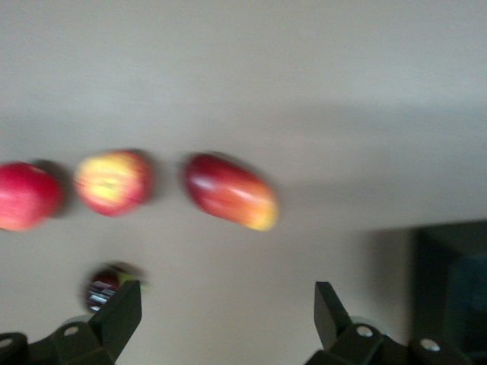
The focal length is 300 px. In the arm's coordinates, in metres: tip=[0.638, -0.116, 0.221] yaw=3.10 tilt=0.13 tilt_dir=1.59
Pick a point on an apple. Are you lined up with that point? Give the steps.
Apple: at (114, 182)
Where the gripper would land: (235, 207)
Gap right in the picture ≈ -0.128 m
Gap up in the picture ≈ 0.033 m
Picture right, in the arm's axes = (cos(yaw), sin(yaw)) = (cos(3.10), sin(3.10)) = (-0.999, 0.042)
Picture up, in the arm's axes = (-sin(yaw), cos(yaw)) = (-0.042, -0.999)
Move = gap right × picture right + gap up × picture up = -0.128 × (-0.999, 0.042) + 0.033 × (-0.042, -0.999) = (0.126, -0.038) m
New position = tip + move = (0.638, -0.116) + (0.126, -0.038) = (0.764, -0.154) m
Distance to move = √(0.126² + (-0.038)²) = 0.132 m
Lined up (within 0.02 m)? 0.132 ≥ 0.02, so no
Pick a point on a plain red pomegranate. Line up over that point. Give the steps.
Plain red pomegranate: at (24, 196)
Where the gripper would land: (235, 207)
Gap right in the picture ≈ -0.231 m
Gap up in the picture ≈ 0.019 m
Picture right, in the arm's axes = (cos(yaw), sin(yaw)) = (cos(3.10), sin(3.10)) = (-0.999, 0.042)
Picture up, in the arm's axes = (-sin(yaw), cos(yaw)) = (-0.042, -0.999)
Move = gap right × picture right + gap up × picture up = -0.231 × (-0.999, 0.042) + 0.019 × (-0.042, -0.999) = (0.230, -0.029) m
New position = tip + move = (0.638, -0.116) + (0.230, -0.029) = (0.868, -0.145) m
Distance to move = √(0.230² + (-0.029)²) = 0.232 m
Lined up already (within 0.02 m)? 0.232 ≥ 0.02, so no
